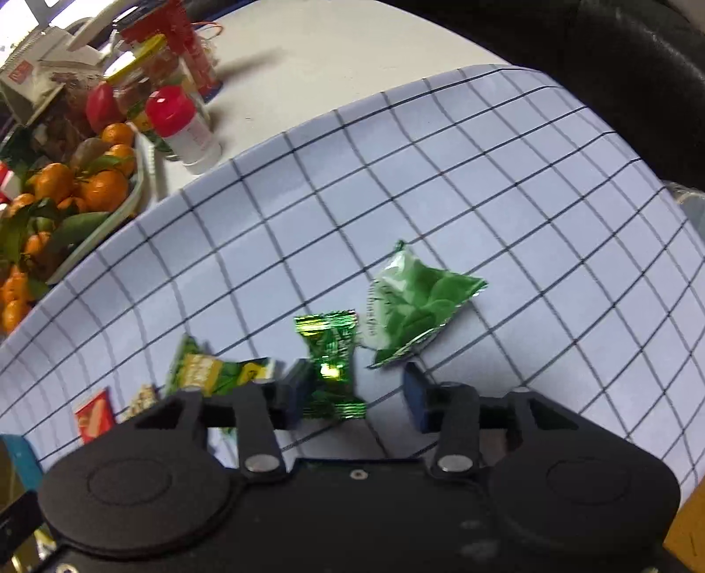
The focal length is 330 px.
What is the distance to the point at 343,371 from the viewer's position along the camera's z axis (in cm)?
16.0

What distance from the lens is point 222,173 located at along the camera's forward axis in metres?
0.20

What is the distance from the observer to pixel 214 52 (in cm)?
38.7

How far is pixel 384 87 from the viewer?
0.893ft

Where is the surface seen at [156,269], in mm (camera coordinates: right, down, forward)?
(-153, -15, 212)

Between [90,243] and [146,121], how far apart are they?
0.388ft

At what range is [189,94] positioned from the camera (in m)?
0.23

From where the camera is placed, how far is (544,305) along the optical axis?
0.17 m

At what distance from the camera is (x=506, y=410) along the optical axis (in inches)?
3.16

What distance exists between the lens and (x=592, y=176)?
0.20m

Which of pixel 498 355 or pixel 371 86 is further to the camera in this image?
pixel 371 86

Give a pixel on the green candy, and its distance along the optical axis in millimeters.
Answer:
[331,366], 157 millimeters

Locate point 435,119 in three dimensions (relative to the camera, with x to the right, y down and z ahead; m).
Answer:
(0.060, -0.137, 0.234)

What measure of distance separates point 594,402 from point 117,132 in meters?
0.49

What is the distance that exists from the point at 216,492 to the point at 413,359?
0.14m

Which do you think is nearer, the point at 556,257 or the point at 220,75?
the point at 556,257

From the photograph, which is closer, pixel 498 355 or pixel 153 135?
pixel 498 355

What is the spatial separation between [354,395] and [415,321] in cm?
5.7
